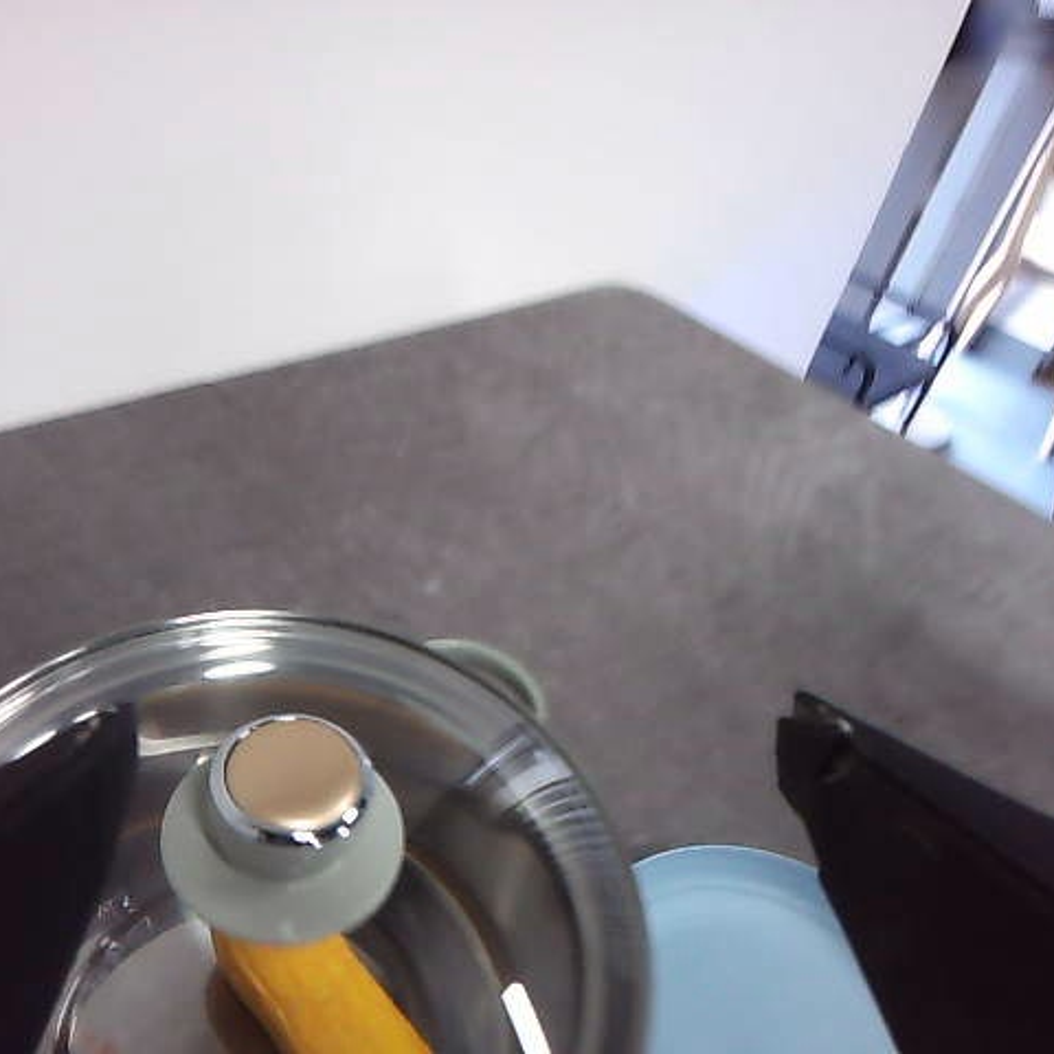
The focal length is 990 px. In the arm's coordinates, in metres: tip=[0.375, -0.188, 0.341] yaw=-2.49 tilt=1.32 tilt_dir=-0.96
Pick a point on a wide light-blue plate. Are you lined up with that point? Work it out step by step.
Wide light-blue plate: at (756, 976)
Where the gripper would land, going straight down: below the image
Gap right in the image ~ 0.192 m
Gap up in the image ~ 0.172 m
Image right, in the arm's axes = (cos(yaw), sin(yaw)) = (cos(-2.49), sin(-2.49)) = (-0.795, -0.606)
Image up, in the arm's axes = (-sin(yaw), cos(yaw)) = (0.606, -0.795)
Move = gap right * image right + gap up * image up = 0.192 * (-0.795, -0.606) + 0.172 * (0.606, -0.795) = (-0.048, -0.253) m
Target = tip + move = (0.375, -0.188) + (-0.048, -0.253) = (0.327, -0.441) m
Length of the move = sqrt((-0.048)**2 + (-0.253)**2) = 0.258 m
Lined up (within 0.02 m)? 0.258 >= 0.02, so no
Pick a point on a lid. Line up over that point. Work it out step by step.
Lid: at (506, 938)
Where the gripper would land, going straight down: below the image
Gap right in the image ~ 0.059 m
Gap up in the image ~ 0.138 m
Image right, in the arm's axes = (cos(yaw), sin(yaw)) = (cos(-2.49), sin(-2.49)) = (-0.795, -0.606)
Image up, in the arm's axes = (-sin(yaw), cos(yaw)) = (0.606, -0.795)
Move = gap right * image right + gap up * image up = 0.059 * (-0.795, -0.606) + 0.138 * (0.606, -0.795) = (0.037, -0.145) m
Target = tip + move = (0.375, -0.188) + (0.037, -0.145) = (0.412, -0.333) m
Length of the move = sqrt(0.037**2 + (-0.145)**2) = 0.150 m
Lined up before moving (within 0.02 m)? 0.150 >= 0.02, so no
